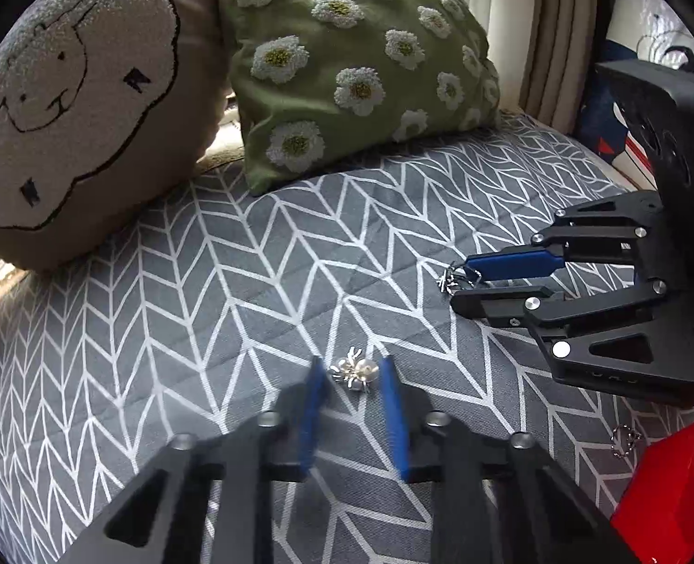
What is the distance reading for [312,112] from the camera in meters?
0.194

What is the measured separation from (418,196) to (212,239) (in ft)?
0.498

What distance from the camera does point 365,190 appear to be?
0.203m

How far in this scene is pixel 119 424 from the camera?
0.099m

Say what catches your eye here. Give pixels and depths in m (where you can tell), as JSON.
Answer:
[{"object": "sheep-face cushion", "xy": [69, 114]}, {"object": "red box", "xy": [670, 497]}, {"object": "green daisy pillow", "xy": [358, 77], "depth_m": 0.192}, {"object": "grey chevron cushion", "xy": [237, 273], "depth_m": 0.161}, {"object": "ring", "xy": [453, 278]}]

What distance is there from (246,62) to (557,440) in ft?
1.065

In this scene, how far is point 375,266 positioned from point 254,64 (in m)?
0.186

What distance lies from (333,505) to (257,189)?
8.29 inches

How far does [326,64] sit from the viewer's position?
18.1 cm

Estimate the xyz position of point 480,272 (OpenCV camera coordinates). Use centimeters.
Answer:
(7.8, -0.6, 15.4)

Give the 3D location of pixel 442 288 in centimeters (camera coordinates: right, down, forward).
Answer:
(5.4, 0.3, 15.7)

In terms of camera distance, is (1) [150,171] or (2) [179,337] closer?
(2) [179,337]

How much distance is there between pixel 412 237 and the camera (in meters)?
0.182

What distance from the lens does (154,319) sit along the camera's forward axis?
0.458 feet

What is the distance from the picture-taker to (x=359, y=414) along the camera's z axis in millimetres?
114

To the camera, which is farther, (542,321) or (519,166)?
(519,166)

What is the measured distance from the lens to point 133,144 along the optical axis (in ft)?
0.520
